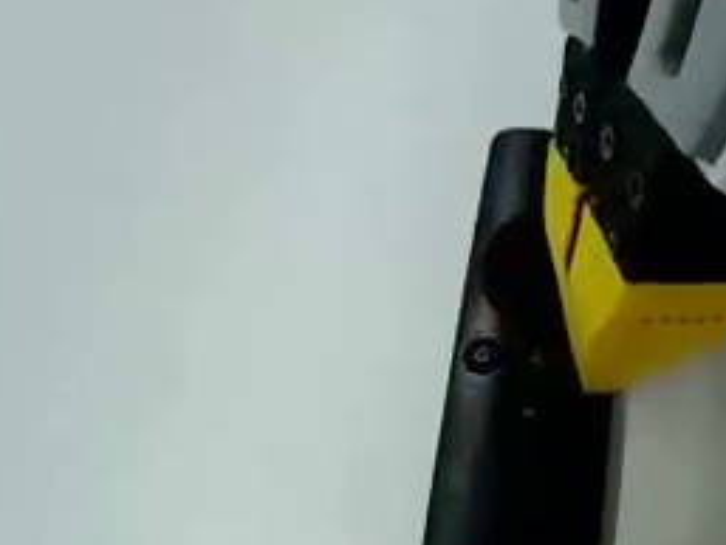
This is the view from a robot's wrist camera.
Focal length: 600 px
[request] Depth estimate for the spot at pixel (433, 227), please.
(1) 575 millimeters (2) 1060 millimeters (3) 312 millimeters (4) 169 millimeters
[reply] 4
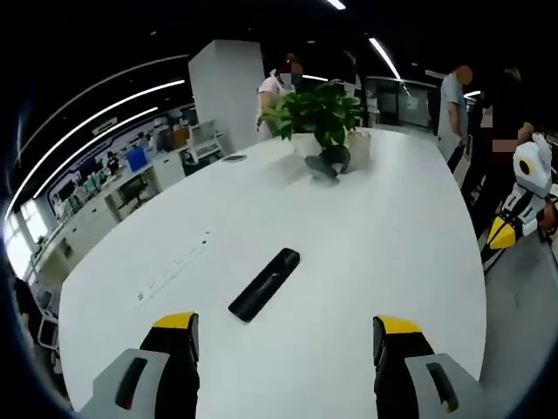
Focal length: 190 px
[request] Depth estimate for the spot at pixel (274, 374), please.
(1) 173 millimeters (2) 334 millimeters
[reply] 1
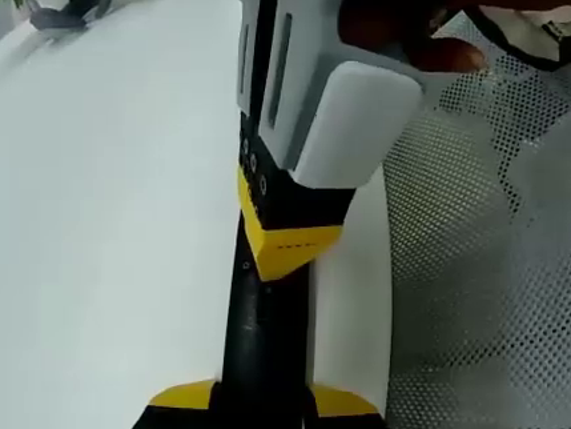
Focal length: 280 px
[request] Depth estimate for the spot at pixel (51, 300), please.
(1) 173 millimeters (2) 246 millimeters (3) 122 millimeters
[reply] 3
